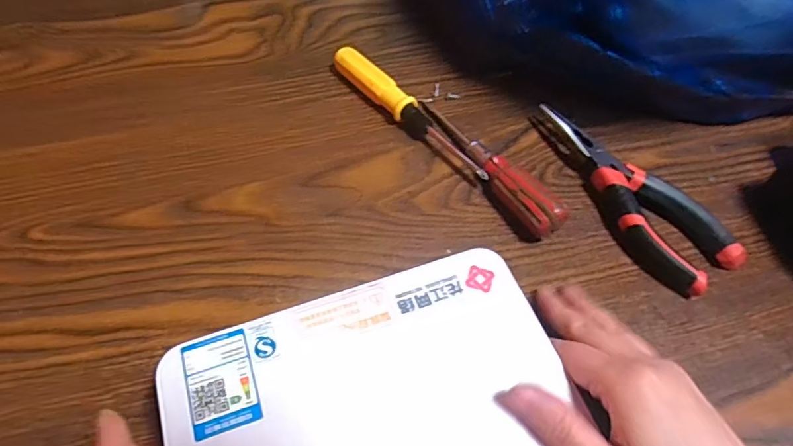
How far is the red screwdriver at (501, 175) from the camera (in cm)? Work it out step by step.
Edges: (422, 102), (552, 232)
Real span across the line of sight ≈ 12.3 cm
Apparent span = √((552 - 422)² + (232 - 102)²) = 184 px
Focal length ≈ 510 px
Distance = focal length · real span / apparent span = 510 · 12.3 / 184 = 34.1 cm
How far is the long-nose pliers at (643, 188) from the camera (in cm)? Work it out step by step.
Edges: (540, 104), (733, 269)
Real span across the line of sight ≈ 16.8 cm
Apparent span = √((733 - 540)² + (269 - 104)²) = 254 px
Distance = focal length · real span / apparent span = 510 · 16.8 / 254 = 33.7 cm
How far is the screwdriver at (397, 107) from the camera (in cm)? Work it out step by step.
Edges: (335, 51), (488, 178)
Real span across the line of sight ≈ 14.3 cm
Apparent span = √((488 - 335)² + (178 - 51)²) = 199 px
Distance = focal length · real span / apparent span = 510 · 14.3 / 199 = 36.6 cm
